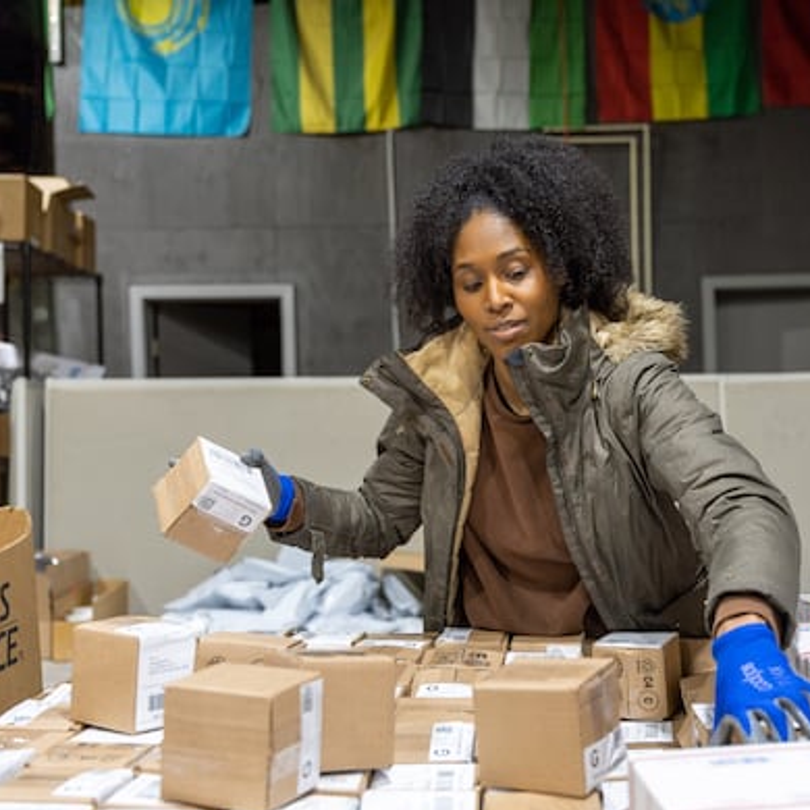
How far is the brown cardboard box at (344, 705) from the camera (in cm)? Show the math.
Edge pixels: (342, 654), (342, 772)
Real size ≈ 11.7 cm
Apparent size = 772 - 654 = 118 px
Focal length ≈ 1100 px
Distance = focal length × real size / apparent size = 1100 × 11.7 / 118 = 109.1 cm
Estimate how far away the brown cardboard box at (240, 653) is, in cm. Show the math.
Edge pixels: (195, 652), (298, 644)
Real size ≈ 12.2 cm
Apparent size = √((298 - 195)² + (652 - 644)²) = 103 px
Distance = focal length × real size / apparent size = 1100 × 12.2 / 103 = 130.3 cm
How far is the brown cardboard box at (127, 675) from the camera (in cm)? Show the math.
Edge pixels: (71, 670), (193, 670)
Real size ≈ 14.1 cm
Apparent size = 193 - 71 = 122 px
Distance = focal length × real size / apparent size = 1100 × 14.1 / 122 = 127.1 cm
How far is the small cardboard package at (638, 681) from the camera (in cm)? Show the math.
Edge pixels: (590, 653), (680, 653)
Real size ≈ 10.7 cm
Apparent size = 680 - 590 = 90 px
Distance = focal length × real size / apparent size = 1100 × 10.7 / 90 = 130.8 cm
